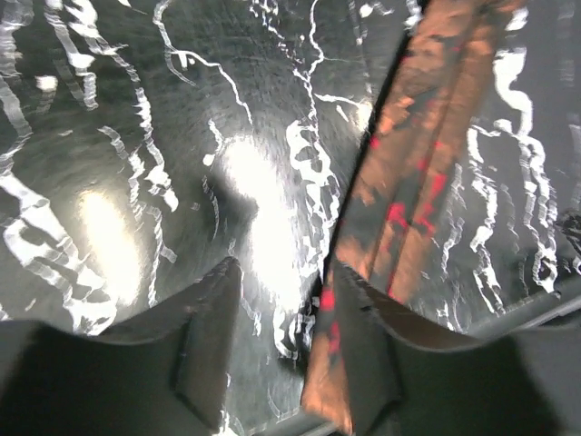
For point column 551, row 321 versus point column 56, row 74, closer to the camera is point column 56, row 74.
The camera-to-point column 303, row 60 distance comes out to twenty-two centimetres.
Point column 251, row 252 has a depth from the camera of twenty-three centimetres.
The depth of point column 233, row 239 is twenty-three centimetres.
